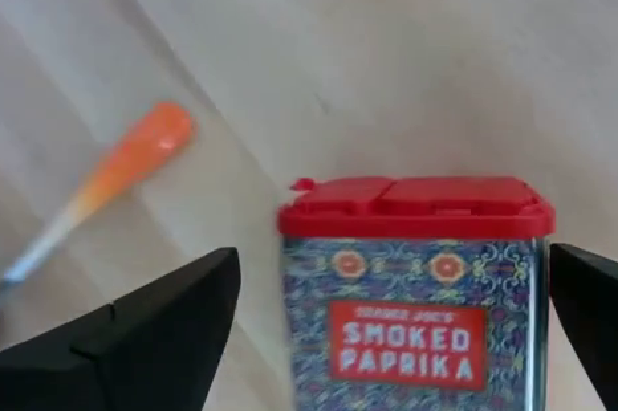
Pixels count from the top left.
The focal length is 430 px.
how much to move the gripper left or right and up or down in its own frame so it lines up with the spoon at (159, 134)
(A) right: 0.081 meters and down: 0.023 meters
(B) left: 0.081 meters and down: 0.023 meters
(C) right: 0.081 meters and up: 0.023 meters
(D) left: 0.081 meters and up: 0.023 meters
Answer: (D)
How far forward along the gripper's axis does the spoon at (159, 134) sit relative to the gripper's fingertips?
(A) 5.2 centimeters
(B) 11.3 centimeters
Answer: (A)
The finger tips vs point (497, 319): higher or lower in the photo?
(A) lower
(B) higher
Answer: (B)
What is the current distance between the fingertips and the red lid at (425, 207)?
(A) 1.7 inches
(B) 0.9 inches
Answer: (B)
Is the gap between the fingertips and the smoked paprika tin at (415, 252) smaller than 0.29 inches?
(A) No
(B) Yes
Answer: (A)
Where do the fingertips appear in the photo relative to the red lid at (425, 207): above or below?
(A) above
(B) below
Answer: (B)
